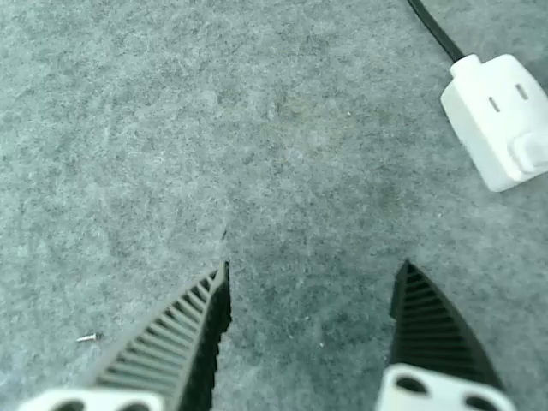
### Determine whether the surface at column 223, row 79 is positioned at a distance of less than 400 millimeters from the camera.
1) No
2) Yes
2

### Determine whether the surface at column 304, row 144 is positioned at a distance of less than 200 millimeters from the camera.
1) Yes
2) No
1

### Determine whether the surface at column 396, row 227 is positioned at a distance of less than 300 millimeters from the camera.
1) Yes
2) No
1

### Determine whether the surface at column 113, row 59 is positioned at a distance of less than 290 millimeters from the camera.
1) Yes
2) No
1

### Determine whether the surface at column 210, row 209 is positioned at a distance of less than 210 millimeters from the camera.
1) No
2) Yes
2

